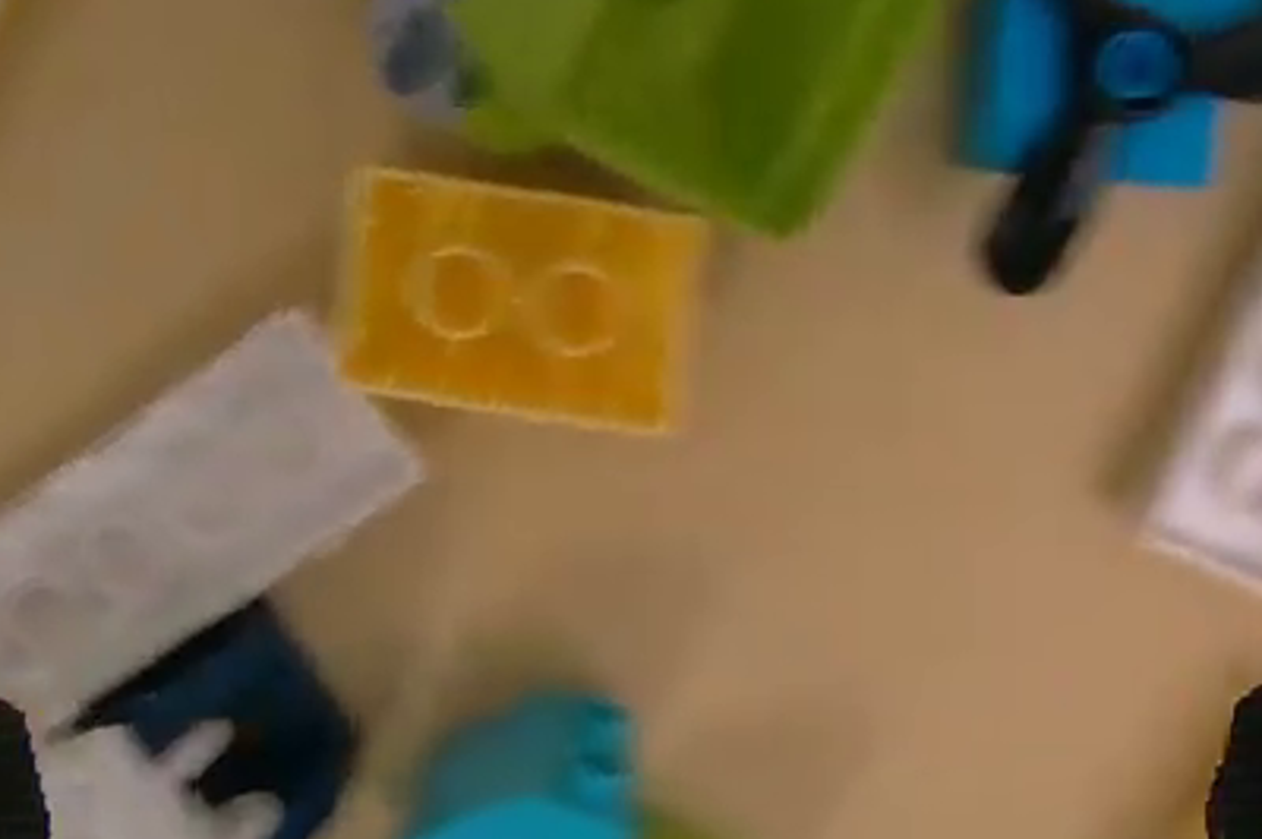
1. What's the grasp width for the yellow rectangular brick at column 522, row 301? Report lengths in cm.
3 centimetres
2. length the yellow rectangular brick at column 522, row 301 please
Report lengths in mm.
50 millimetres
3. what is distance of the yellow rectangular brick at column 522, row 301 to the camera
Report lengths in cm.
18 centimetres
